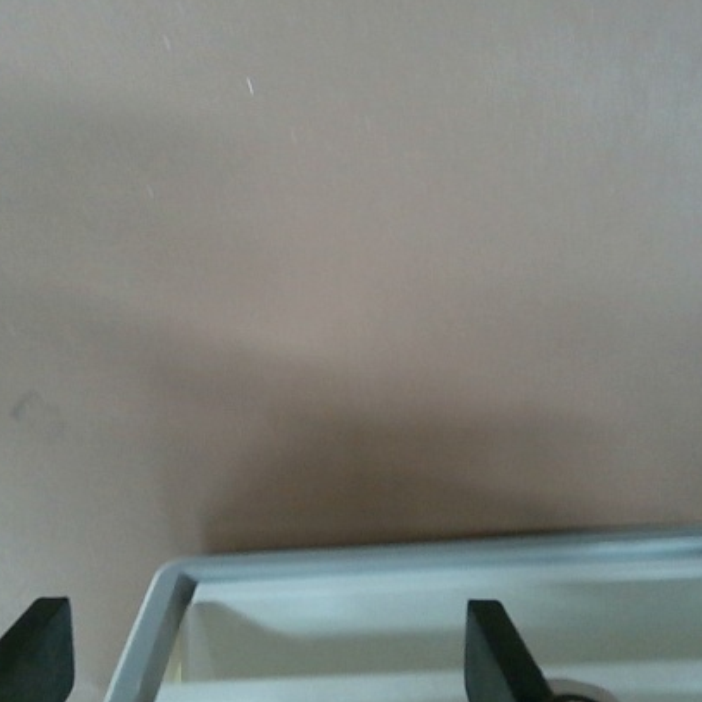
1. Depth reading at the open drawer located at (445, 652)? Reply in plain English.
I'd say 32.5 centimetres.
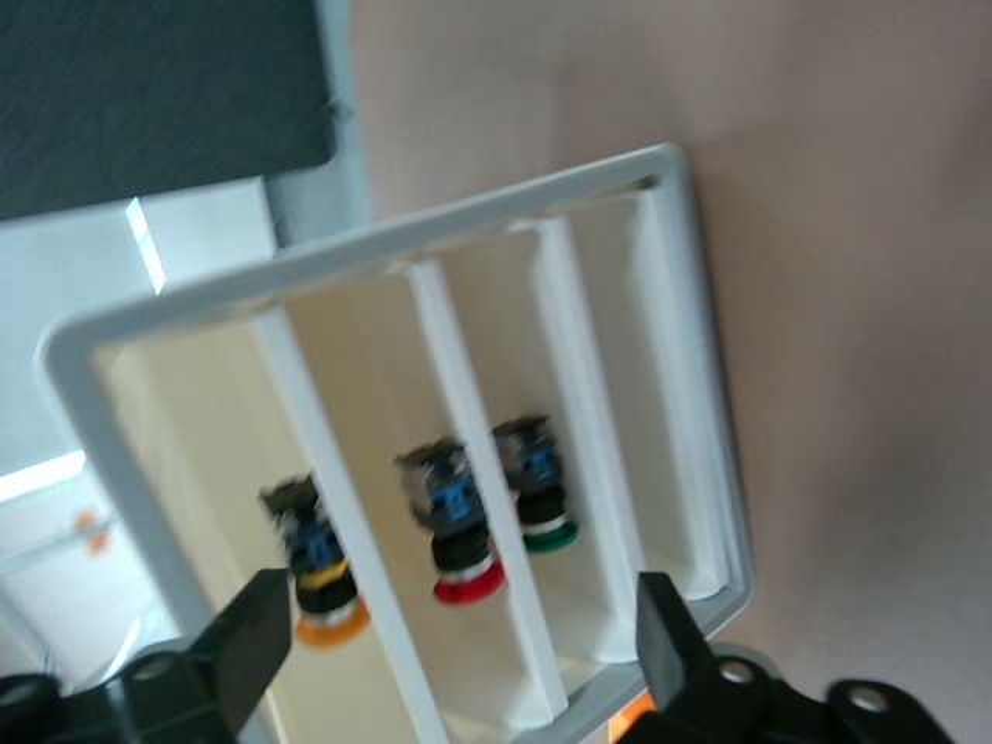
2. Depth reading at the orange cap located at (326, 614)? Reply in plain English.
I'd say 27.2 centimetres.
